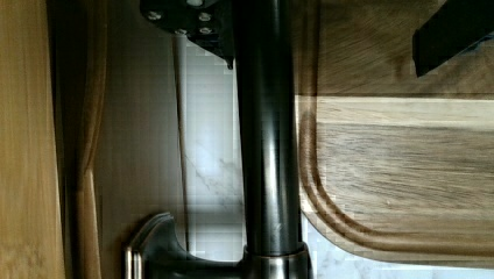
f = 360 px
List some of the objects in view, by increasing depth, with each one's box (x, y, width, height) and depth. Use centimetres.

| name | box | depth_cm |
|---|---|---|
| light brown wooden board | [0, 0, 64, 279] | 8.9 |
| wooden cutting board | [294, 0, 200, 267] | 19.3 |
| light brown wooden board | [297, 96, 197, 170] | 19.4 |

